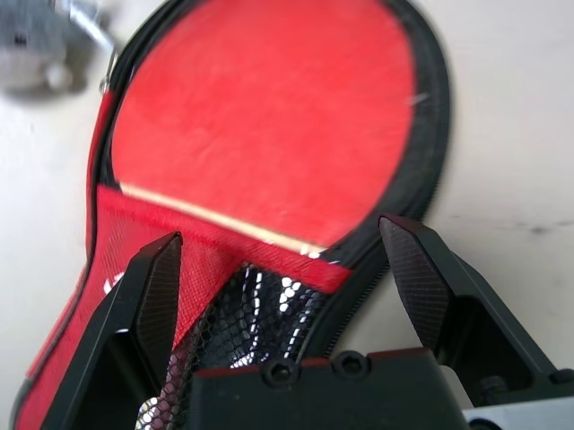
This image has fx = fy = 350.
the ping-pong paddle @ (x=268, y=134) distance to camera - 184 mm
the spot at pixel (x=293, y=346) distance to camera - 150 mm
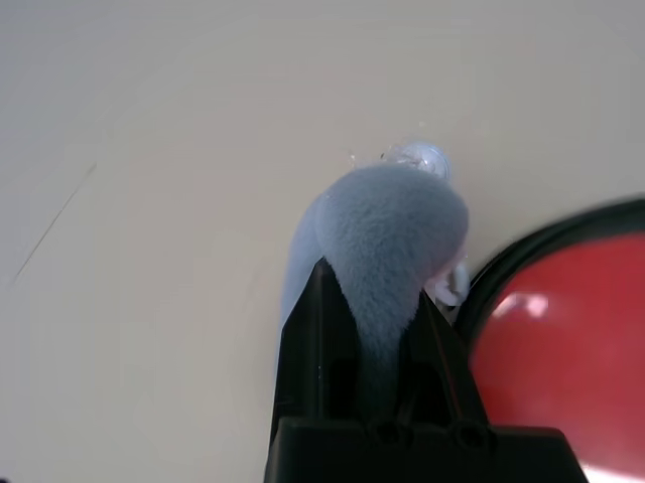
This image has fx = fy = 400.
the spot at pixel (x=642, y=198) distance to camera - 156 mm
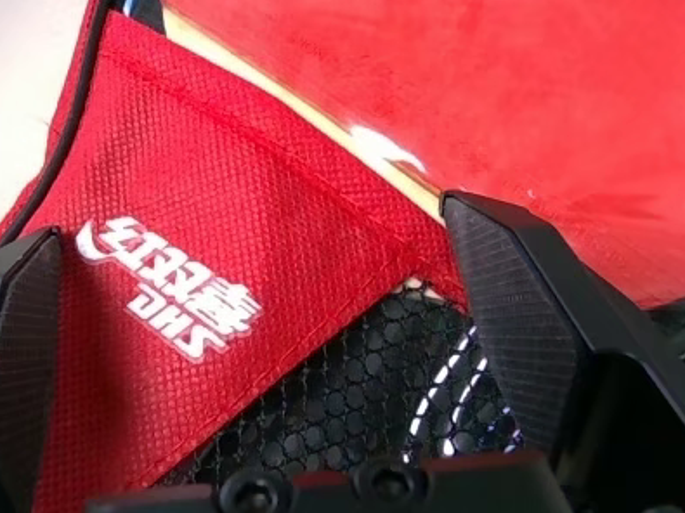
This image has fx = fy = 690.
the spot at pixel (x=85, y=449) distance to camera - 125 mm
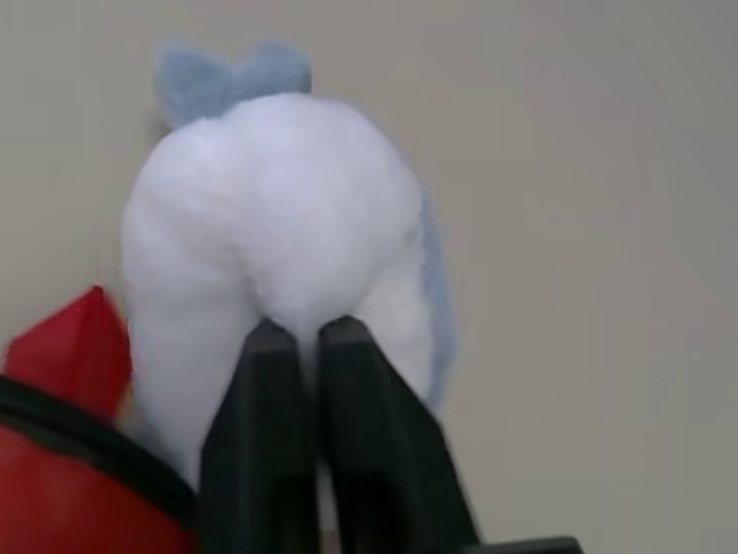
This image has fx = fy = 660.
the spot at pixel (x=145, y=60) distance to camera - 178 mm
